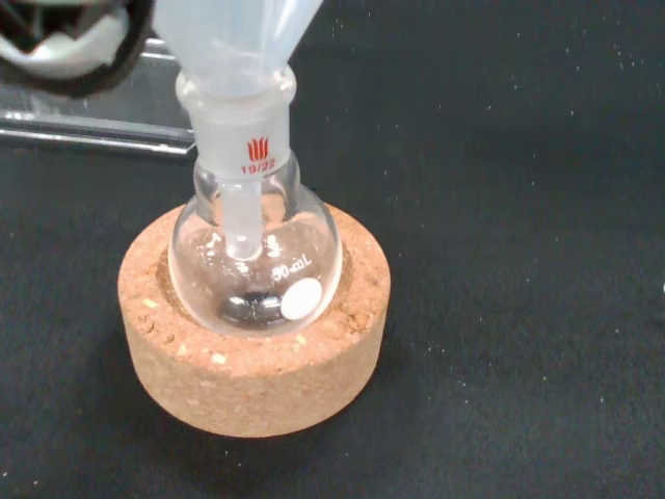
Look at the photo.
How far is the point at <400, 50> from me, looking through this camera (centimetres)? ~38.9 centimetres
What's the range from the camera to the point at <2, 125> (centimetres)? ~28.6 centimetres
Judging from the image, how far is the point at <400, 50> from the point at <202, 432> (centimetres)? ~28.4 centimetres
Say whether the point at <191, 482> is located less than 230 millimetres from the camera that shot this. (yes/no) yes
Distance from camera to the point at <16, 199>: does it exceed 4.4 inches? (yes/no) yes
